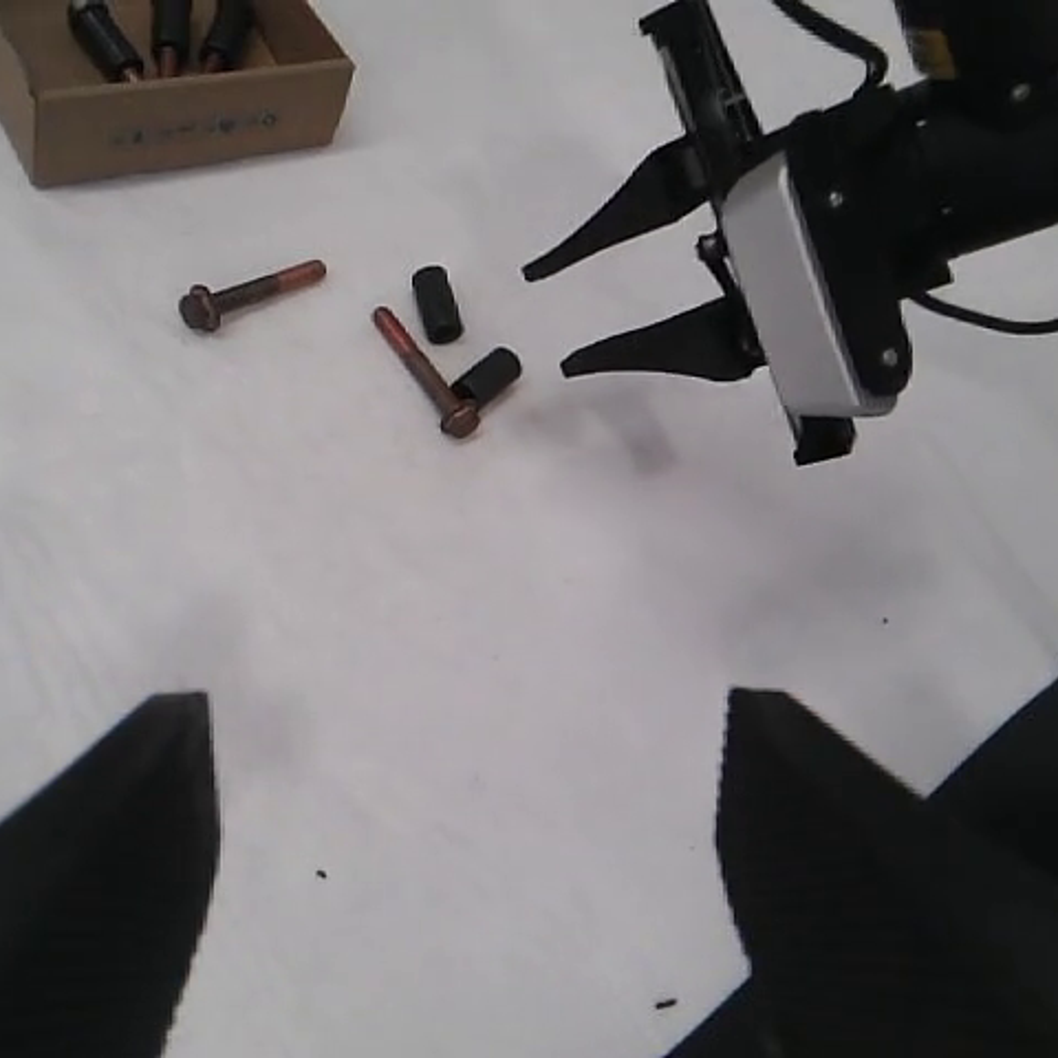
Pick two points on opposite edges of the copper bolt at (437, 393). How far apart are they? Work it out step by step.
Real size: about 7.2 cm
Endpoints: (375, 323), (473, 433)
Apparent size = sqrt((473 - 375)^2 + (433 - 323)^2) = 147 px
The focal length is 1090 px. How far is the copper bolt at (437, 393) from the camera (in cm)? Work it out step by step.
Distance from the camera = focal length * real size / apparent size = 1090 * 7.2 / 147 = 53.4 cm
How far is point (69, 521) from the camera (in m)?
0.420
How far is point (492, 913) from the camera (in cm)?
40.0
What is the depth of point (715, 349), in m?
0.405
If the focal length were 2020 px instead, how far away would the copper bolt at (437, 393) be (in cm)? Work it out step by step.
Distance from the camera = focal length * real size / apparent size = 2020 * 7.2 / 147 = 98.9 cm
